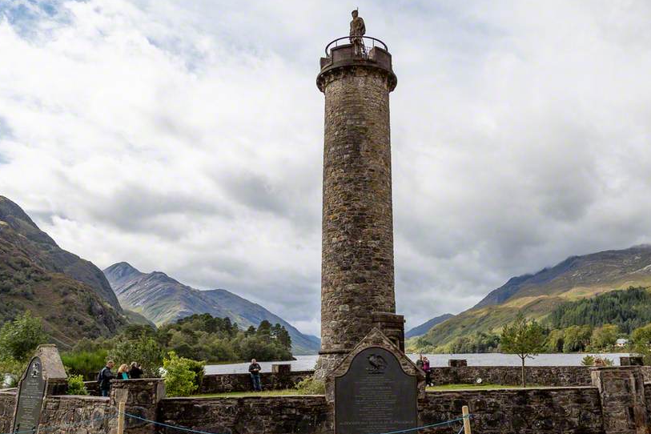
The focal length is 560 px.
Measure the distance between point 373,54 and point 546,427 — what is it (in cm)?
1655

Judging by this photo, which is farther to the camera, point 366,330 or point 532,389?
point 366,330

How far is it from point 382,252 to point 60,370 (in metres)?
11.6

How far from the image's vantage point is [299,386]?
21555 mm

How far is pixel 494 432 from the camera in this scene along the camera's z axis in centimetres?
1166

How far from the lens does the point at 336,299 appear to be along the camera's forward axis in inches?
851

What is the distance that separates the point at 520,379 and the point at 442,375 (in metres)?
3.39

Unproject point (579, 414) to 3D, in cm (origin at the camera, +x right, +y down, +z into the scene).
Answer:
(545, 422, 1172)

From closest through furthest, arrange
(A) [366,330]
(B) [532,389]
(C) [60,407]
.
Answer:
(B) [532,389]
(C) [60,407]
(A) [366,330]

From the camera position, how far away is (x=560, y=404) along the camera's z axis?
11737 millimetres

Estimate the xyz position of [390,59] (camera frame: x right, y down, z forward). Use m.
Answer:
(2.82, -6.76, 23.99)

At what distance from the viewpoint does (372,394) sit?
1189cm

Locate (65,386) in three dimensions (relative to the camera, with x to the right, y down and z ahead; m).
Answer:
(-6.63, 4.34, 15.01)

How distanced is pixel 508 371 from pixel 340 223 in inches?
384

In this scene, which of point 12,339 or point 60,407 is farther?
point 12,339

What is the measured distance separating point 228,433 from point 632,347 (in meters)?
75.1

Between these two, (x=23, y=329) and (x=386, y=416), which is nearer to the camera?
(x=386, y=416)

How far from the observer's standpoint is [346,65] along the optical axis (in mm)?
23100

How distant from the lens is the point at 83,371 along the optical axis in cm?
3024

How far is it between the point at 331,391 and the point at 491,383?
14.3 m

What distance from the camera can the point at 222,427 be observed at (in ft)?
39.4

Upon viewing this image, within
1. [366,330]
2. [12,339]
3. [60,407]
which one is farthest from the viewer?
[12,339]

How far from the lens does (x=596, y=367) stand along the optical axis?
1191 cm
